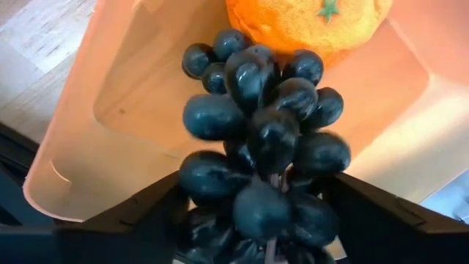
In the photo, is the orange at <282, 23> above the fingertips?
Yes.
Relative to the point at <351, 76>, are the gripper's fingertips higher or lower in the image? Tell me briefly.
The gripper's fingertips are lower in the image.
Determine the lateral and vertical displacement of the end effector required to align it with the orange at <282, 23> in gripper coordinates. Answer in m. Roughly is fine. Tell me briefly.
The gripper should go 0.01 meters right and 0.07 meters up.
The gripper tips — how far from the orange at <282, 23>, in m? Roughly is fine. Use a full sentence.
Right now, the orange at <282, 23> is 0.07 meters from the gripper tips.
